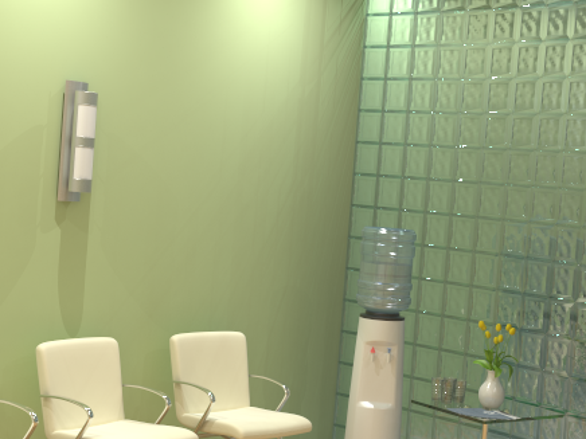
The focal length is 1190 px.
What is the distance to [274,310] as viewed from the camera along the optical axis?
23.2 ft

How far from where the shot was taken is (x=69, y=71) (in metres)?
5.86

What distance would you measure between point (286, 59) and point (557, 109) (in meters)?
1.62

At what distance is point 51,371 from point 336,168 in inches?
96.6

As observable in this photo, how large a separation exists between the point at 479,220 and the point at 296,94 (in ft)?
4.31

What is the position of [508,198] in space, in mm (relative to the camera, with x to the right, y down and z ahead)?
(1214, -121, 6635)

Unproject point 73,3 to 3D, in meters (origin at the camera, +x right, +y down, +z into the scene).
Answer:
(-1.05, -1.04, 5.85)

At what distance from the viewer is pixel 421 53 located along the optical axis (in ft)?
23.5

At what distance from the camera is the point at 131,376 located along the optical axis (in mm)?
6298

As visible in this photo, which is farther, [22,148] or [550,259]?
[550,259]

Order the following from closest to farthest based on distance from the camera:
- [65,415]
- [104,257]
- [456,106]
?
[65,415]
[104,257]
[456,106]

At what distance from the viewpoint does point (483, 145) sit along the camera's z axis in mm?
6790

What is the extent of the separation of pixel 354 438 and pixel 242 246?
126cm

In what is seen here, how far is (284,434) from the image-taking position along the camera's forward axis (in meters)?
6.03

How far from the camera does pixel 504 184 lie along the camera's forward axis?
6.65m

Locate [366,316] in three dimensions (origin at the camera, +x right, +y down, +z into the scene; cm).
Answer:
(40, 53, 646)

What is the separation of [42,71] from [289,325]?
7.47 feet

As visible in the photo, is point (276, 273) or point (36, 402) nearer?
point (36, 402)

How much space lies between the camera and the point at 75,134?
5.78 metres

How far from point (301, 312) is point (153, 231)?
1.31 m

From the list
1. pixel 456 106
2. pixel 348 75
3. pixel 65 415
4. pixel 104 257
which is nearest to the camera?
pixel 65 415

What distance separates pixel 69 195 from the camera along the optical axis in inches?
231

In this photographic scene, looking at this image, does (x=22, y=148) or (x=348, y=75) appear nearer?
(x=22, y=148)
